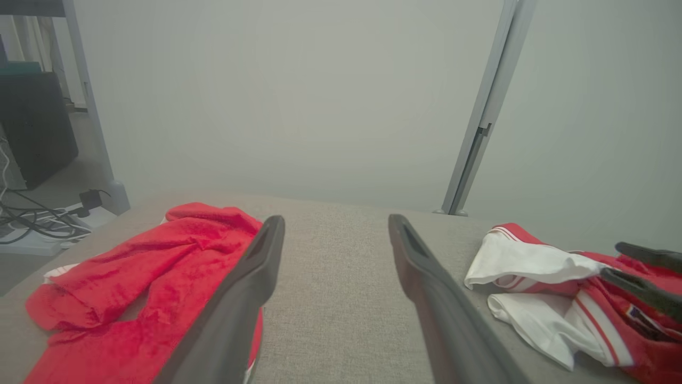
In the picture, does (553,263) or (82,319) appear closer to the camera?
(82,319)

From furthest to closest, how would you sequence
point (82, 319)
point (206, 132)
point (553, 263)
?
point (206, 132) → point (553, 263) → point (82, 319)

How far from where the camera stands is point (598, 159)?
0.70 metres

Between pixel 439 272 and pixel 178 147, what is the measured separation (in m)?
0.78

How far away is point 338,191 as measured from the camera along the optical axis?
0.75m

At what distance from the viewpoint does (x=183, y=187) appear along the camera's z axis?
2.405 feet

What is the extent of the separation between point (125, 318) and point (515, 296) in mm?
361

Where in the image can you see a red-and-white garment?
(554,288)

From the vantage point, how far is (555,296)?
0.846 ft

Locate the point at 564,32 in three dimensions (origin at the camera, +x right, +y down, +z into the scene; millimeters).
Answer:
(509, -389, 570)

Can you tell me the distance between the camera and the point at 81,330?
7.52 inches

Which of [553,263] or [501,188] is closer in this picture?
[553,263]

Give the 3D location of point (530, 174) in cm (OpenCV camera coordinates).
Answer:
(53.3, -8.2, 72.9)

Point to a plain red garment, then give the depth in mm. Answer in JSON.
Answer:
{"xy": [133, 282], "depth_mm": 222}

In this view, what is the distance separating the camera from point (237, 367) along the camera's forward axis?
62mm

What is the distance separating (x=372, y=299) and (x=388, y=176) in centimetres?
50.8

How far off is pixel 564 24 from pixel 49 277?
0.97 metres

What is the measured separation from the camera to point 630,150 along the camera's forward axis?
686 mm

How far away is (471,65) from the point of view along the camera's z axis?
603 millimetres
